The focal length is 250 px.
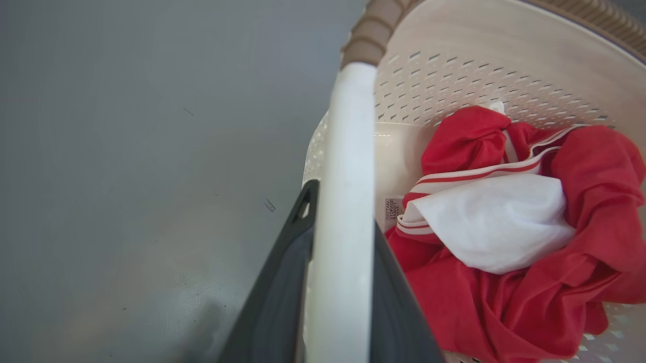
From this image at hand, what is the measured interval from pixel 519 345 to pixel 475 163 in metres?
0.120

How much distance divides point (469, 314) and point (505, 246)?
0.159 ft

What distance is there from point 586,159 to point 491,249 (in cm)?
8.0

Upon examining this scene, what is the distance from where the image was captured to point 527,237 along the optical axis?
141mm

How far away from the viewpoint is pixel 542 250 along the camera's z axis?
0.142m

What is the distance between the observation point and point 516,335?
0.441 feet

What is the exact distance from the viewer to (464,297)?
0.493 ft

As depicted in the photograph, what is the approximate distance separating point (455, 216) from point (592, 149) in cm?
9.6

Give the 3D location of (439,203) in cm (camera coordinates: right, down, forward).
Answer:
(7.3, 2.0, 15.3)

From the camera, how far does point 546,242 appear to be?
0.140m

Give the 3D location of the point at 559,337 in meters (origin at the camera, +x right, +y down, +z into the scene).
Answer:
(0.132, 0.092, 0.127)

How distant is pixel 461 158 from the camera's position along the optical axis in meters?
0.197

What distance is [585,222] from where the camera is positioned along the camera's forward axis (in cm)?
13.4

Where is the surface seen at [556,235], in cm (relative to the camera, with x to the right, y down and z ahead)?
(13.9, 3.7, 13.9)

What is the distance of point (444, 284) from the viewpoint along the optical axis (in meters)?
0.158

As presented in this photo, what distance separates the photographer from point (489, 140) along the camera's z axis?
18.9cm

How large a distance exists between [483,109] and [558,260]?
0.368 ft

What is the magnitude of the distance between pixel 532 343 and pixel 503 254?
51mm
